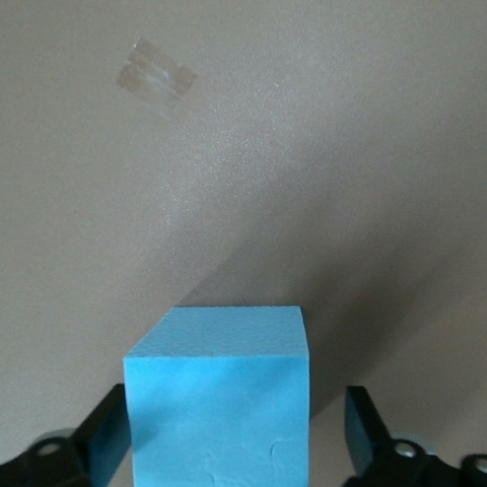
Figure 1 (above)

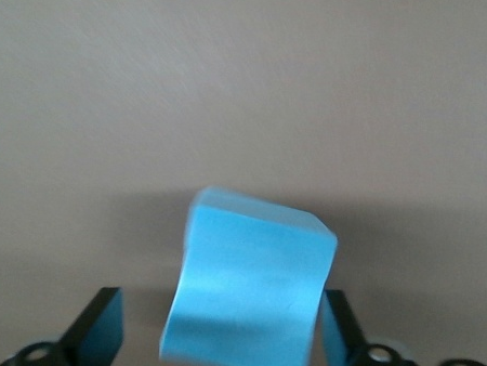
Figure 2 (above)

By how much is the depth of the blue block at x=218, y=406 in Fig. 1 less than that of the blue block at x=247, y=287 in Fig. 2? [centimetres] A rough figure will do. 3 centimeters.
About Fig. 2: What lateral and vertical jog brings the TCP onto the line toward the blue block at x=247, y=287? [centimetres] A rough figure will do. Right: 1 centimeter; up: 1 centimeter.
